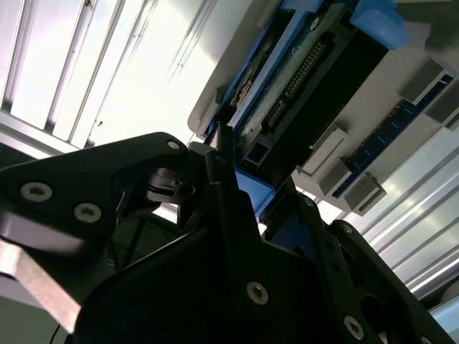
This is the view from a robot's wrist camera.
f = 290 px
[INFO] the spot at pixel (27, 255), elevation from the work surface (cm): 22
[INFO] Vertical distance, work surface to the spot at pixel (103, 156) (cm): 18
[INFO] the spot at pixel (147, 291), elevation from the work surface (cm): 22
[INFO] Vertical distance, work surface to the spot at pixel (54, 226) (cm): 21
